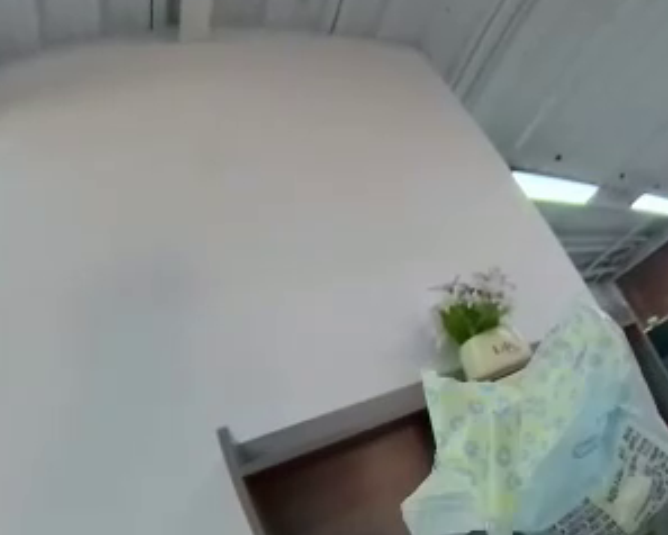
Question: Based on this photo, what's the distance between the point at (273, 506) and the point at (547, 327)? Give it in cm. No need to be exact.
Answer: 69

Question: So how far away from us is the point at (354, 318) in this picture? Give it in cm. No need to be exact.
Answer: 63

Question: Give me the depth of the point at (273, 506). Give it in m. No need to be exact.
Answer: 0.42

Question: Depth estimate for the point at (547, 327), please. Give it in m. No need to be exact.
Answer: 0.69

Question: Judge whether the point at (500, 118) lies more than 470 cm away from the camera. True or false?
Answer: False

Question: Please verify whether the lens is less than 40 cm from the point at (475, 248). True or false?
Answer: False

